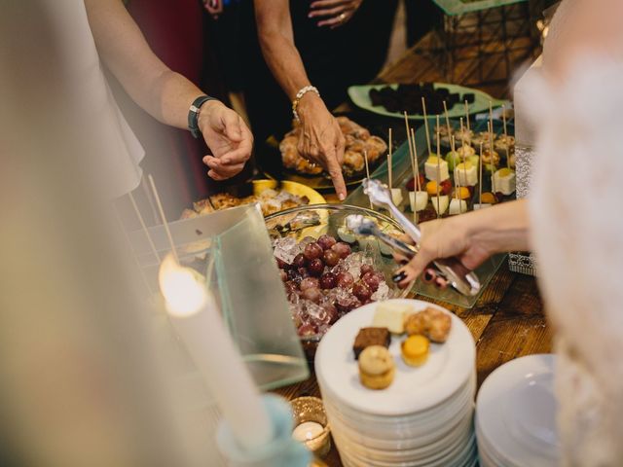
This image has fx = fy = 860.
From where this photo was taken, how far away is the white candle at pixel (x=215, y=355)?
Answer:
71 centimetres
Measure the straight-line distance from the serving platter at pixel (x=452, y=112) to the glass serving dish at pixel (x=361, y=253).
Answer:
59 centimetres
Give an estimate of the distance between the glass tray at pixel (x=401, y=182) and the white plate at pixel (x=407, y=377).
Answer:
66 centimetres
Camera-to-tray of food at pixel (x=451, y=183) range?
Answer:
149 centimetres
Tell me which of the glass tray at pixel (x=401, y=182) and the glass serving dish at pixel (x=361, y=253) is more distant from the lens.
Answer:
the glass tray
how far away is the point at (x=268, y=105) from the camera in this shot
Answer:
193 centimetres
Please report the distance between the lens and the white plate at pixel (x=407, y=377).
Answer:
93 centimetres
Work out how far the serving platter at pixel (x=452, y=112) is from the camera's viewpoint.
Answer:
172 centimetres
